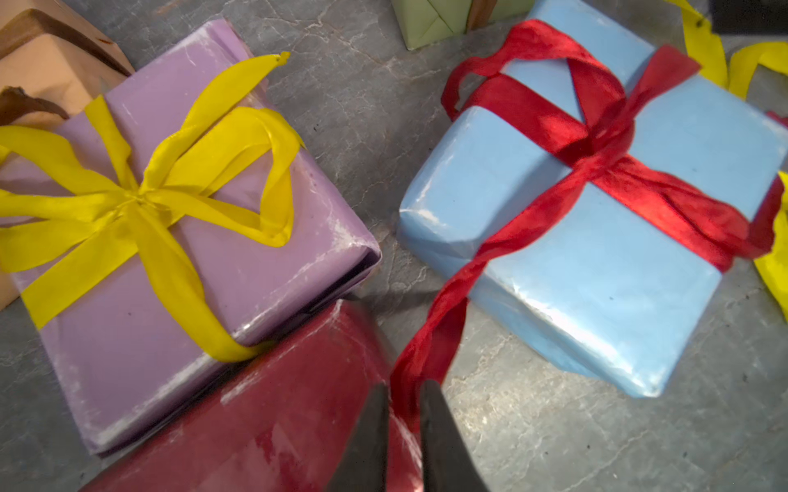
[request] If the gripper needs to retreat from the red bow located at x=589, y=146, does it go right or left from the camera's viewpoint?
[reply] left
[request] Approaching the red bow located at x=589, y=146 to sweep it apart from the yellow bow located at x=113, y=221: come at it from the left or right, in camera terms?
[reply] left
